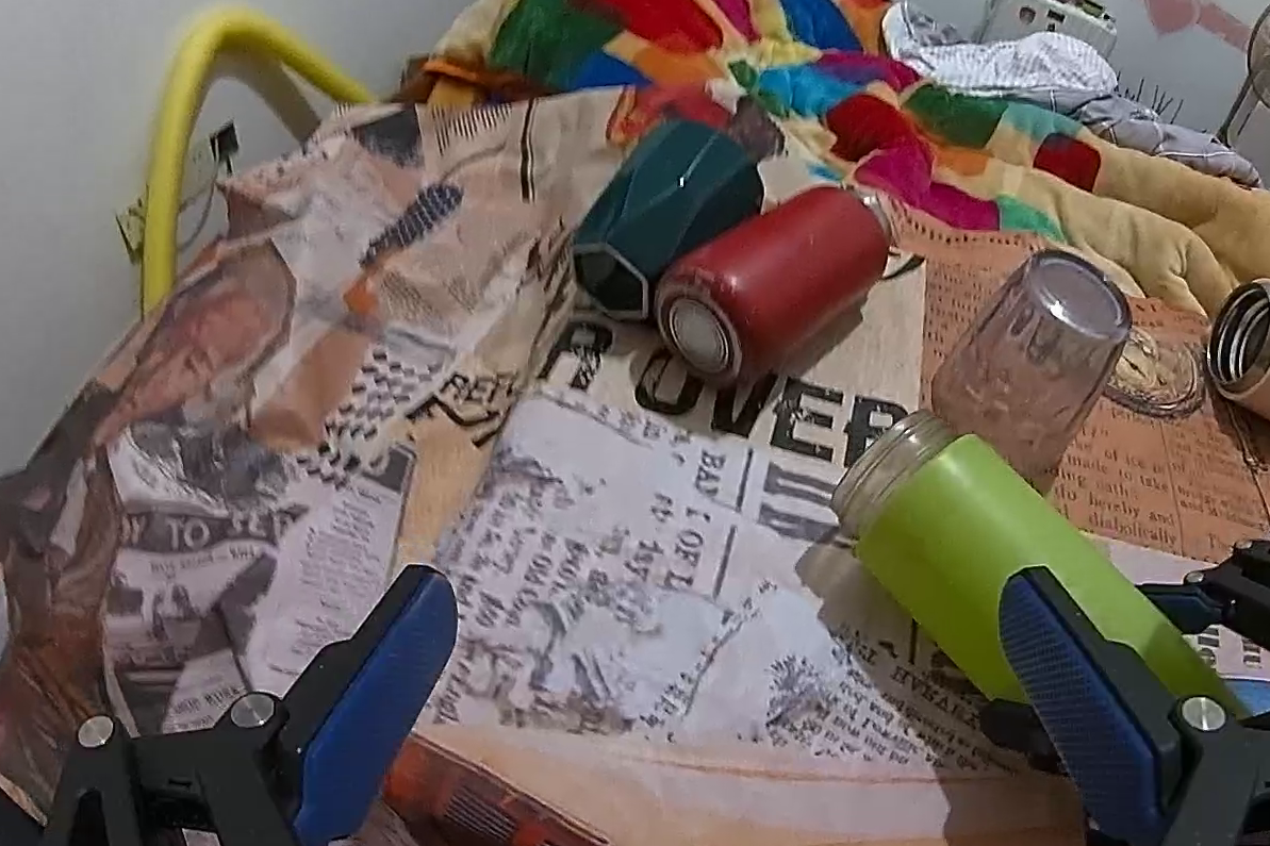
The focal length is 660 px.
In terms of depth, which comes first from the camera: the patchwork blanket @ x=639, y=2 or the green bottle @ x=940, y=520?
the green bottle
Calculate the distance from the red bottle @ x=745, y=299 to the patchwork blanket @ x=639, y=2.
0.537 metres
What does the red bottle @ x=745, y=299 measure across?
0.056 metres
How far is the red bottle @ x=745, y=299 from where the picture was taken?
0.247 metres
